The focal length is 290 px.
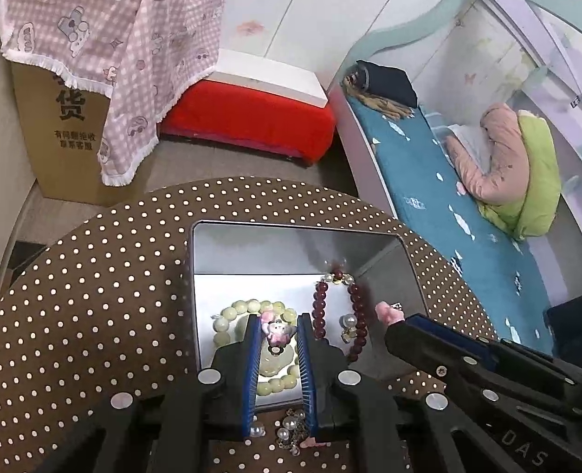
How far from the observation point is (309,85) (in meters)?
1.200

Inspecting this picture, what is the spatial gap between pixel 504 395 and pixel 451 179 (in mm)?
1361

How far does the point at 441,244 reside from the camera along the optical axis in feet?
2.823

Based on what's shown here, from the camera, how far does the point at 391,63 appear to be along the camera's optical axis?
1.291m

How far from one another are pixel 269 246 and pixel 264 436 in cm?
12.4

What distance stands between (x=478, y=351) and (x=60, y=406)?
0.243 meters

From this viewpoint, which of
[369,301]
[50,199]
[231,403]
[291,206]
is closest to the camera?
[231,403]

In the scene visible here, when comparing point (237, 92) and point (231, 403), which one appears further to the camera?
point (237, 92)

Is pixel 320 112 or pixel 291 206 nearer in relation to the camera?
pixel 291 206

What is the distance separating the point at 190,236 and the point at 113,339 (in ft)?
0.301

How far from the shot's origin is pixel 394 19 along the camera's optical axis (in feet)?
3.498

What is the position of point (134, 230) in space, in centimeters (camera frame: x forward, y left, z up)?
(19.4, 11.8, 0.5)

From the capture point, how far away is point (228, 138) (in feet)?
4.043

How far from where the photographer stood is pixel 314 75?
4.310 feet

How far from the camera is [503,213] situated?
1119mm

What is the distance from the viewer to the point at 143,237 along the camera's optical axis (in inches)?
7.64

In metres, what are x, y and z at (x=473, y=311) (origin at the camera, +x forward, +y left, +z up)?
(0.299, -0.230, -0.091)

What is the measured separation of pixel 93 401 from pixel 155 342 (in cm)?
5.9

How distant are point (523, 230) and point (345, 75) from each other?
119.0 centimetres

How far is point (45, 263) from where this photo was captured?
149 millimetres

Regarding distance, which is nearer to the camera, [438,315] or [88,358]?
[88,358]

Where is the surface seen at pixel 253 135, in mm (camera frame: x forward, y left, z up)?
(1239, 168, 458)

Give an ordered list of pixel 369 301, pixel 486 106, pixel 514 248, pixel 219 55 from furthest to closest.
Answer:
pixel 486 106
pixel 514 248
pixel 219 55
pixel 369 301
